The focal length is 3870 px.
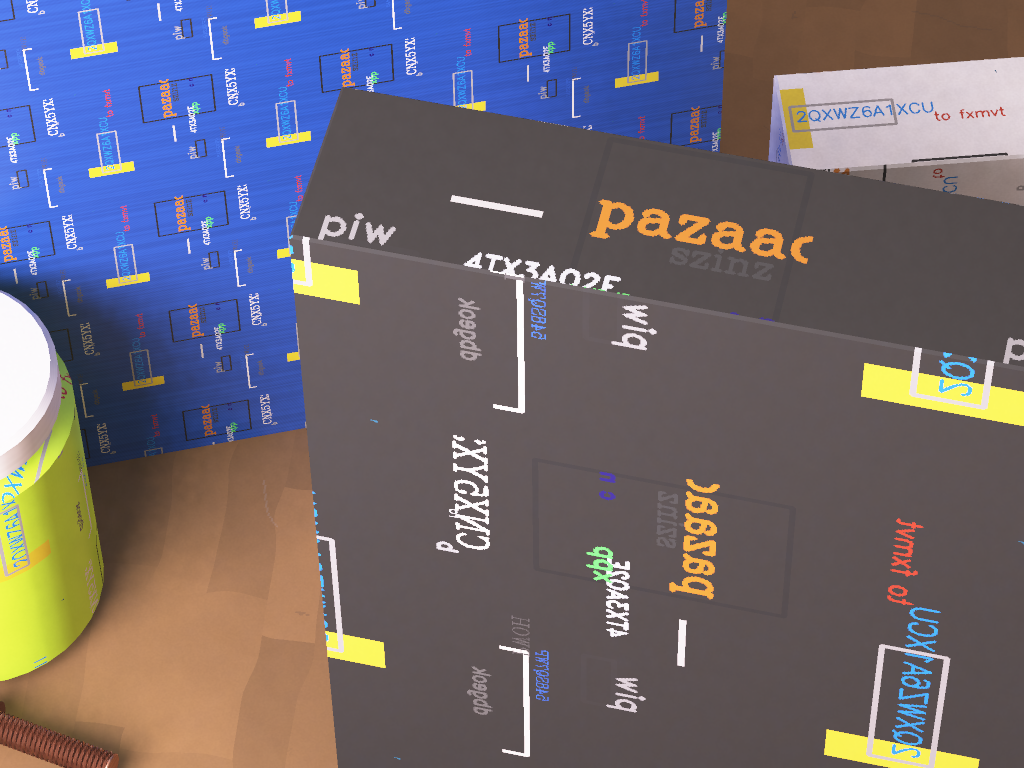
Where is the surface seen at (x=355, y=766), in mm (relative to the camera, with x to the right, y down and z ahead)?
(-48, 117, 1185)

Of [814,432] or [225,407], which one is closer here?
[814,432]

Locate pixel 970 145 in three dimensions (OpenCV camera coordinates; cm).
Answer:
(13.0, -6.8, 110.1)

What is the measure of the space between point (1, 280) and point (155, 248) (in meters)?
0.048

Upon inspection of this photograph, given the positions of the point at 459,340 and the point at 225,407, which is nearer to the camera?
the point at 459,340

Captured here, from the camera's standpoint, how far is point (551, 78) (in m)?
1.158

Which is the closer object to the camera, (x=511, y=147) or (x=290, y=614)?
(x=511, y=147)

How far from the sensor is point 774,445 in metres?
1.001

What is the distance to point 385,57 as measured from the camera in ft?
3.721

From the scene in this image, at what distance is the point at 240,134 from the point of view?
3.766ft

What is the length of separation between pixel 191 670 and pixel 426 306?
26.6cm

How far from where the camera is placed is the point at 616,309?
0.971 meters

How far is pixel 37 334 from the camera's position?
3.773 ft

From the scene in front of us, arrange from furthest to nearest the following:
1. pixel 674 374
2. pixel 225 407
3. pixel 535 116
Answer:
pixel 225 407 → pixel 535 116 → pixel 674 374

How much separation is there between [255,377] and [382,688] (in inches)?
5.61

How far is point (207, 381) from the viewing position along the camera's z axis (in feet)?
4.069

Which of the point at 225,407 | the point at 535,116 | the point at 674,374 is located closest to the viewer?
the point at 674,374

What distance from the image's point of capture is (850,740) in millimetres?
1106

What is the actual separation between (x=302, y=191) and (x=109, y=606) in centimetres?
15.5

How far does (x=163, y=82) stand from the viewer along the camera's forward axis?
1.122 meters

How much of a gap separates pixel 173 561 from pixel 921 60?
0.329m

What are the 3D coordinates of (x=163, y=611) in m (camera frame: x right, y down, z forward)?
(-0.111, 0.072, 1.230)

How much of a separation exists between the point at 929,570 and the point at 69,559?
0.293m
